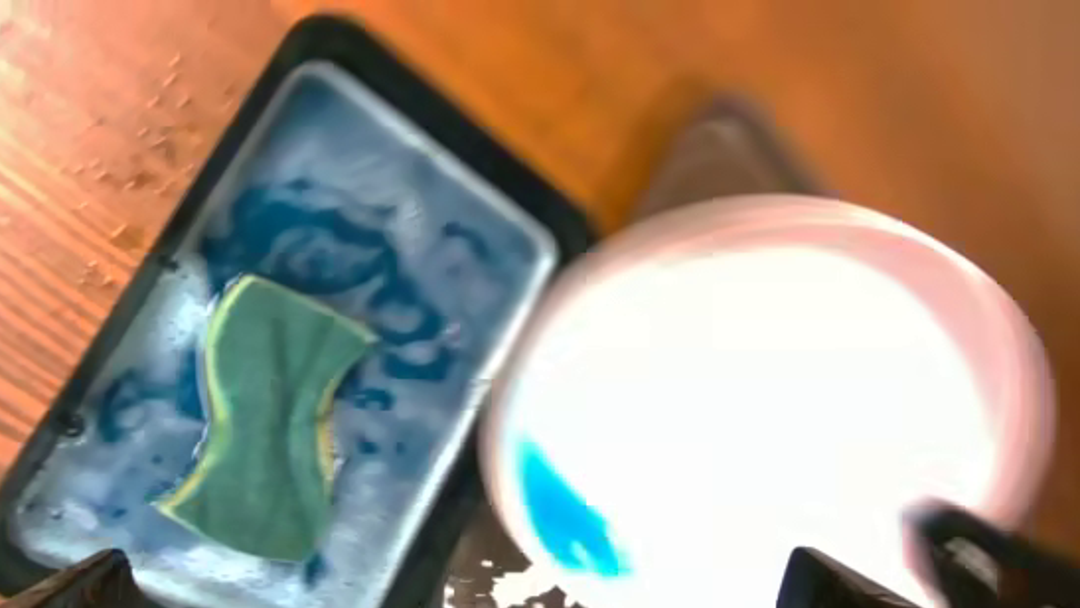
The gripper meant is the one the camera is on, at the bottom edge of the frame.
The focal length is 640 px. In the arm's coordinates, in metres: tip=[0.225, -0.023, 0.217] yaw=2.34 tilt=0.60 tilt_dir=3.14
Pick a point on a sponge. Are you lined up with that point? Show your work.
Sponge: at (267, 413)
Going straight down, the gripper lands at: (255, 412)
Gap right in the picture ≈ 0.006 m
Gap up in the picture ≈ 0.000 m
Picture right, in the arm's axes = (cos(yaw), sin(yaw)) = (cos(2.34), sin(2.34)) = (-0.696, 0.718)
Picture up, in the arm's axes = (-sin(yaw), cos(yaw)) = (-0.718, -0.696)
Move = gap right × picture right + gap up × picture up = 0.006 × (-0.696, 0.718) + 0.000 × (-0.718, -0.696) = (-0.004, 0.004) m
Goal = tip + move = (0.225, -0.023) + (-0.004, 0.004) = (0.221, -0.019) m
Length of the move = √((-0.004)² + 0.004²) = 0.006 m
Lined up (within 0.02 m)? 0.006 < 0.02, so yes
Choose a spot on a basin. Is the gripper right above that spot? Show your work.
Basin: at (419, 235)
Going straight down, the gripper lands at: (255, 412)
Gap right in the picture ≈ 0.085 m
Gap up in the picture ≈ 0.086 m
Picture right, in the arm's axes = (cos(yaw), sin(yaw)) = (cos(2.34), sin(2.34)) = (-0.696, 0.718)
Picture up, in the arm's axes = (-sin(yaw), cos(yaw)) = (-0.718, -0.696)
Move = gap right × picture right + gap up × picture up = 0.085 × (-0.696, 0.718) + 0.086 × (-0.718, -0.696) = (-0.121, 0.001) m
Goal = tip + move = (0.225, -0.023) + (-0.121, 0.001) = (0.104, -0.022) m
Length of the move = √((-0.121)² + 0.001²) = 0.121 m
Lined up (within 0.02 m)? 0.121 ≥ 0.02, so no
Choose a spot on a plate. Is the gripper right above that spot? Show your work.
Plate: at (776, 395)
Going straight down, the gripper lands at: (255, 412)
Gap right in the picture ≈ 0.170 m
Gap up in the picture ≈ 0.015 m
Picture right, in the arm's axes = (cos(yaw), sin(yaw)) = (cos(2.34), sin(2.34)) = (-0.696, 0.718)
Picture up, in the arm's axes = (-sin(yaw), cos(yaw)) = (-0.718, -0.696)
Move = gap right × picture right + gap up × picture up = 0.170 × (-0.696, 0.718) + 0.015 × (-0.718, -0.696) = (-0.129, 0.112) m
Goal = tip + move = (0.225, -0.023) + (-0.129, 0.112) = (0.096, 0.089) m
Length of the move = √((-0.129)² + 0.112²) = 0.171 m
Lined up (within 0.02 m)? 0.171 ≥ 0.02, so no
